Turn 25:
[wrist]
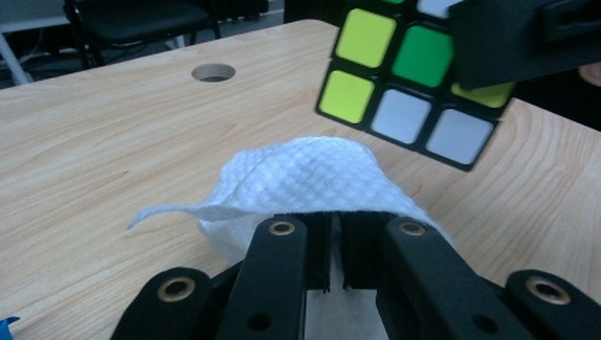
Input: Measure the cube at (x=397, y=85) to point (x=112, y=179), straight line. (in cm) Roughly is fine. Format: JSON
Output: {"result_cm": 21}
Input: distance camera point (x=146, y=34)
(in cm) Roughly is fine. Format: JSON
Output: {"result_cm": 92}
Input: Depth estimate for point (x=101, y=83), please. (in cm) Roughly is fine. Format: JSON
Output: {"result_cm": 32}
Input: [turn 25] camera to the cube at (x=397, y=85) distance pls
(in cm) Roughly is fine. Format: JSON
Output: {"result_cm": 10}
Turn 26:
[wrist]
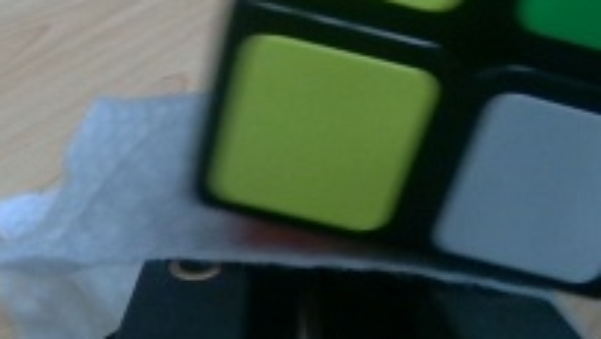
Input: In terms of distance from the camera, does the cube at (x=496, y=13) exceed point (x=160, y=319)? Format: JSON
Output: {"result": false}
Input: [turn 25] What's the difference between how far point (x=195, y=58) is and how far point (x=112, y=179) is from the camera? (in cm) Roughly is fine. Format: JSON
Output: {"result_cm": 16}
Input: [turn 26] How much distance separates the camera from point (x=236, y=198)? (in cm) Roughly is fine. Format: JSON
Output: {"result_cm": 4}
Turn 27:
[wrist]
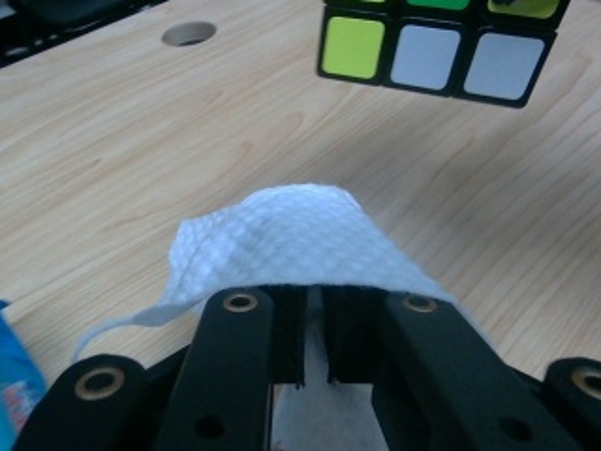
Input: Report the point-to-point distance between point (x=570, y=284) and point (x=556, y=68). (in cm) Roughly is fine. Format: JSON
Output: {"result_cm": 18}
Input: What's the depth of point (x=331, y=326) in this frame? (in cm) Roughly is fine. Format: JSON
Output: {"result_cm": 8}
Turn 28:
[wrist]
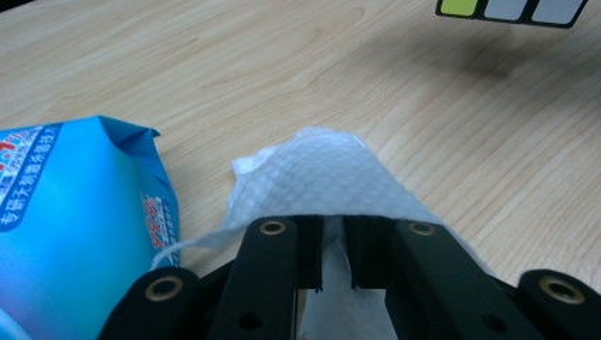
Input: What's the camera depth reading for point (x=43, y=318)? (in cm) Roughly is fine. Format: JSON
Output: {"result_cm": 7}
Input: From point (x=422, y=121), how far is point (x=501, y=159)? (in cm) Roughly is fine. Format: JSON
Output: {"result_cm": 4}
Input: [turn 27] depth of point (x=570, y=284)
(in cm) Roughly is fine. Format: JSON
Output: {"result_cm": 18}
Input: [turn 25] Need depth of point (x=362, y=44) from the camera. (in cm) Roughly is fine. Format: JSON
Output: {"result_cm": 9}
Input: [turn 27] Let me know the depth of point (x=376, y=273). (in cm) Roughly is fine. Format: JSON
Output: {"result_cm": 8}
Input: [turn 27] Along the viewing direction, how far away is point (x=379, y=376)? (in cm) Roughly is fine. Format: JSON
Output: {"result_cm": 8}
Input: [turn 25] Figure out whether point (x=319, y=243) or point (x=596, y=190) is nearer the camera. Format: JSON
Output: {"result": "point (x=319, y=243)"}
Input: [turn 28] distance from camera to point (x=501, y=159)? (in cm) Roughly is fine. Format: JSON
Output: {"result_cm": 15}
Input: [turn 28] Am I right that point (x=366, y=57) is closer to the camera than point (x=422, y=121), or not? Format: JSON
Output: {"result": false}
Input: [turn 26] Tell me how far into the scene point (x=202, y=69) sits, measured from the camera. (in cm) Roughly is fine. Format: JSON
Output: {"result_cm": 25}
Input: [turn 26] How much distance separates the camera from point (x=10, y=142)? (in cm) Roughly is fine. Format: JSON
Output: {"result_cm": 21}
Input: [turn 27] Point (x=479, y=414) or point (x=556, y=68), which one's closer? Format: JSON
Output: {"result": "point (x=479, y=414)"}
